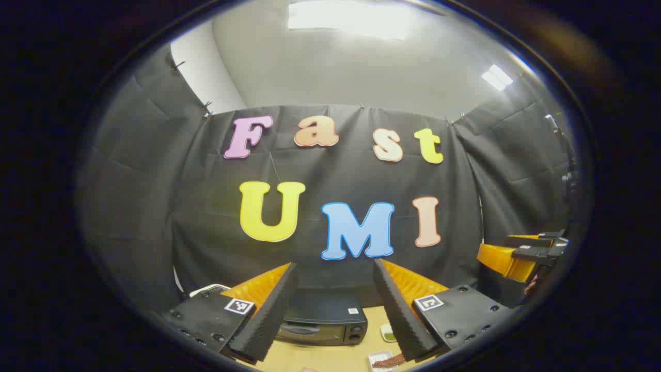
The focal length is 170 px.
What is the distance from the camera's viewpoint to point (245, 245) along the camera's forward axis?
703 millimetres

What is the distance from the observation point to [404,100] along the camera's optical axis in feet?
6.179

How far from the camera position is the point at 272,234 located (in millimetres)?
726

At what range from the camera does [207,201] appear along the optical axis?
74.7 centimetres

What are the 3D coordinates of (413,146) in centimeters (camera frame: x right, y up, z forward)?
(51.5, 29.5, 90.2)

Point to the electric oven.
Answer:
(321, 324)

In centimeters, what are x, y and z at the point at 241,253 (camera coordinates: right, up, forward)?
(-45.1, -37.2, 68.8)

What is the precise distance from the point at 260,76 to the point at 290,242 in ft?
7.928

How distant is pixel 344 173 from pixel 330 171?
0.072 metres

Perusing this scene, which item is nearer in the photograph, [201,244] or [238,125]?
[201,244]

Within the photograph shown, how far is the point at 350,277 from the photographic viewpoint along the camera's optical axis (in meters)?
0.694

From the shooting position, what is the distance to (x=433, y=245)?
74.3 centimetres

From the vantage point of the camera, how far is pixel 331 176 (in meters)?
0.830

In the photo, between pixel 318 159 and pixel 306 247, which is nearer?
pixel 306 247

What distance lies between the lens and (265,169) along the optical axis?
82.6cm

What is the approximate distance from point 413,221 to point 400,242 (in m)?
0.145

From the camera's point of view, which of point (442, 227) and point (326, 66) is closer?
point (442, 227)

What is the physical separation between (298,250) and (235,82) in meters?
2.682
